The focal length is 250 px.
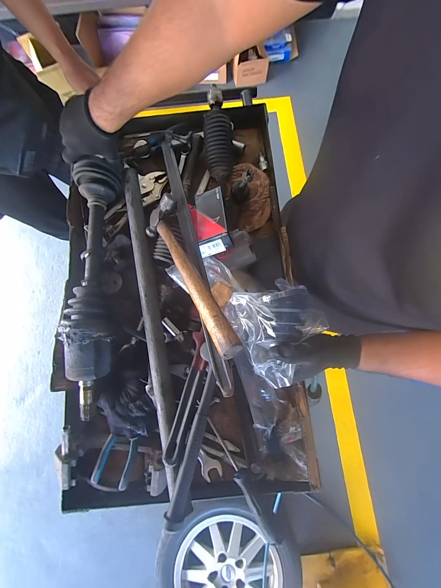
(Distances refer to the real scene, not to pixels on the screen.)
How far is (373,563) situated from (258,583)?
54.3 cm

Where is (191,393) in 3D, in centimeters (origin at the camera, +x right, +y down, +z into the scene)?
(-5.1, 17.5, 43.3)

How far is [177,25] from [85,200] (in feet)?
1.238

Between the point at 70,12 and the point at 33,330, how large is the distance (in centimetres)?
175.2

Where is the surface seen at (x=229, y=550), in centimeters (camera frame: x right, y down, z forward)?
(3.8, 105.8, 101.7)

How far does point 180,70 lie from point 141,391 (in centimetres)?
50.1

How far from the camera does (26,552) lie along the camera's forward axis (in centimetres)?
131.0

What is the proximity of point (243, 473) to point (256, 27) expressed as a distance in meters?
0.622

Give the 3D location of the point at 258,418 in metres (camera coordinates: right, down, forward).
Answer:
(0.070, 0.228, 0.452)

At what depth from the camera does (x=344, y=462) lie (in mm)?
1480

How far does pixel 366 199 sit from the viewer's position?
0.785 feet

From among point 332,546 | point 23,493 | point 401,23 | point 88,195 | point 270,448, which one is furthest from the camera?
point 23,493

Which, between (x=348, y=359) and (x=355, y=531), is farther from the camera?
(x=355, y=531)

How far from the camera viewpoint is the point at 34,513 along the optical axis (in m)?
1.323

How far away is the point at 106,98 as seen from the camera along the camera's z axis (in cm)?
35.9

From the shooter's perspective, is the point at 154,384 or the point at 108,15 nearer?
the point at 154,384

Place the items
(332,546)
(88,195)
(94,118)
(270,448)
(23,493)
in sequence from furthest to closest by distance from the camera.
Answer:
(23,493), (332,546), (88,195), (270,448), (94,118)

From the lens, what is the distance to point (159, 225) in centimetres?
47.3

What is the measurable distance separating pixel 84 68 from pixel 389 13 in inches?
26.05

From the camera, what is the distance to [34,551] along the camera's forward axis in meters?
1.300

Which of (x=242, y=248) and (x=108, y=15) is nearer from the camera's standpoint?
(x=242, y=248)

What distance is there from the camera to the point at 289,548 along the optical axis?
3.587 ft

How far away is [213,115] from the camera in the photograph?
0.530 metres
